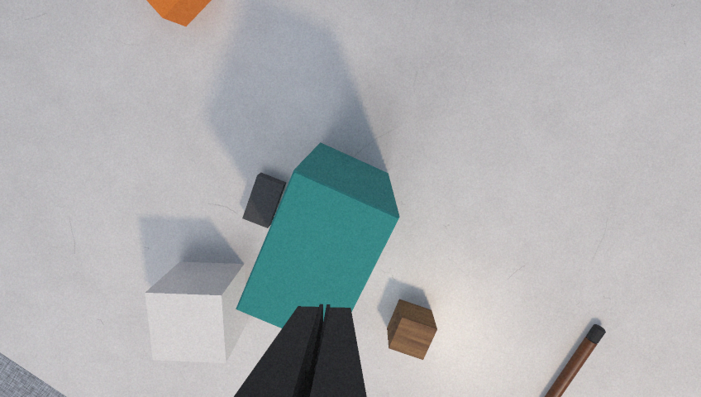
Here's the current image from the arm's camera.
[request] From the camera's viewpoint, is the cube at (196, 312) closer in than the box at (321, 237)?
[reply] No.
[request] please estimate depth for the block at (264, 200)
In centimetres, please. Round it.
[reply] 27 cm.
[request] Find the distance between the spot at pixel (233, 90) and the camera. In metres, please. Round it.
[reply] 0.26 m.
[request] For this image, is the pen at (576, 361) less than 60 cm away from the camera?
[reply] Yes.
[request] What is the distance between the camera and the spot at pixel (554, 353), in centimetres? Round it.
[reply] 30 cm.
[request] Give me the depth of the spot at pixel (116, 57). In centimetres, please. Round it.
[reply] 26 cm.
